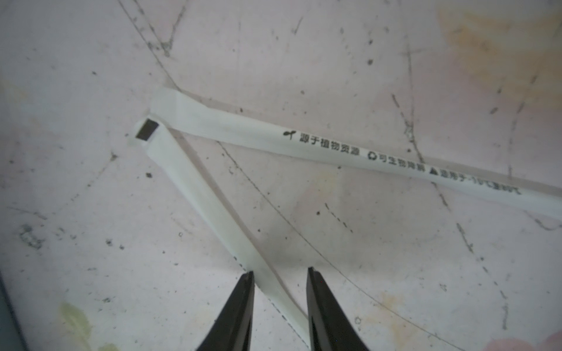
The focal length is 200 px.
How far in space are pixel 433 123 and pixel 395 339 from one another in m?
0.12

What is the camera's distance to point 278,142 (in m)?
0.09

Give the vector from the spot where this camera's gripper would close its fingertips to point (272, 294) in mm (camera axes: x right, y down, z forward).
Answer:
(-4, 13, 16)

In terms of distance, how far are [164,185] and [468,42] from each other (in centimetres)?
14.9

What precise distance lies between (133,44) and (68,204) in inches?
3.09

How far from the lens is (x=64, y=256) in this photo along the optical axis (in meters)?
0.10

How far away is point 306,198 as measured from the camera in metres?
0.10

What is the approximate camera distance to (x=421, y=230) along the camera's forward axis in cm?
10.4

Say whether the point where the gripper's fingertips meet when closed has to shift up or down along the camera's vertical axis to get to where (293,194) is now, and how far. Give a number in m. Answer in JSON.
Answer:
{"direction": "up", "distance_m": 0.041}

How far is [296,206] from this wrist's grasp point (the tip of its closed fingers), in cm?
3.6

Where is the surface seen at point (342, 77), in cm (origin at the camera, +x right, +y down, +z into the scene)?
(2.8, -3.9, 8.6)

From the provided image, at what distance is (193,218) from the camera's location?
10.0 cm

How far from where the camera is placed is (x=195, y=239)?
0.10 meters

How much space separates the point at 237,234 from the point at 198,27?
0.291 ft

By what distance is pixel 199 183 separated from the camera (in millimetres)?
95

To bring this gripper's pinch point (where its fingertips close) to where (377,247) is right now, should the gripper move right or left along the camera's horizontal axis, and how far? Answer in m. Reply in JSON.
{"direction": "right", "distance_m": 0.053}

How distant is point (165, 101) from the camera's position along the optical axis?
87mm

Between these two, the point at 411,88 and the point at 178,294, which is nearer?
the point at 411,88

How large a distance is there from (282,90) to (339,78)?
0.99 inches

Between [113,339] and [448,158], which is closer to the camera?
[448,158]

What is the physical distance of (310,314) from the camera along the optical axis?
0.10 metres

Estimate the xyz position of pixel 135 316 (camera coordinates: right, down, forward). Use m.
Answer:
(-0.082, 0.077, 0.113)

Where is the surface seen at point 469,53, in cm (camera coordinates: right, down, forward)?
(8.3, -4.8, 8.5)

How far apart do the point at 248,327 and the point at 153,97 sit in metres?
0.11
